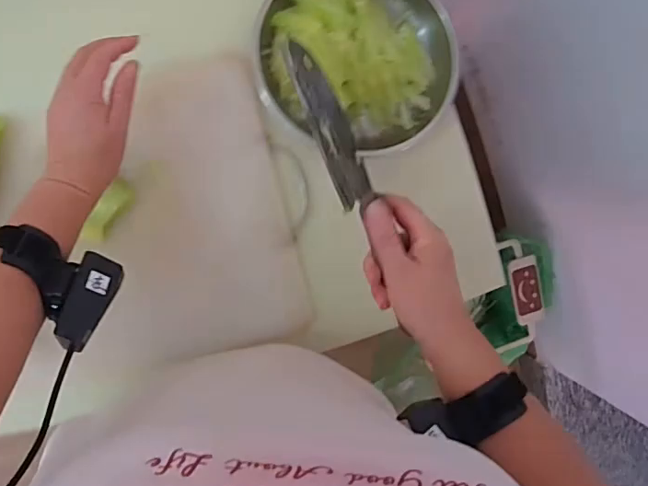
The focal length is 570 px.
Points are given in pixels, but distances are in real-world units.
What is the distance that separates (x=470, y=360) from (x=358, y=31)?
13.14 inches

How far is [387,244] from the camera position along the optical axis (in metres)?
0.420

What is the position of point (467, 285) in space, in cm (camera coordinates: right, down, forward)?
(15.6, 4.7, 60.0)

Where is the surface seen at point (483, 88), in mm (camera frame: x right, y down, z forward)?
(335, -308, 1099)

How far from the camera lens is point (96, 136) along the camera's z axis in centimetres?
39.4

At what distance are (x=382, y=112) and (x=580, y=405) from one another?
3.275 feet

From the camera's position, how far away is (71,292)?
1.193 feet

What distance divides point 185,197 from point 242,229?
2.60 inches

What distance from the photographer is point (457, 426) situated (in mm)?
380

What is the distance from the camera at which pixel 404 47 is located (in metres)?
0.553

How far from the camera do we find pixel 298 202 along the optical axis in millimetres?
571

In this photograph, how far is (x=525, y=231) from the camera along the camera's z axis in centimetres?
109.9

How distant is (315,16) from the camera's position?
525 millimetres

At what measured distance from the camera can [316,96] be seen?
0.451 m

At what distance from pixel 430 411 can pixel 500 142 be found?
0.818 m

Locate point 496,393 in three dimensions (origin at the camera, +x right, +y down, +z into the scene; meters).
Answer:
(0.126, 0.109, 0.384)
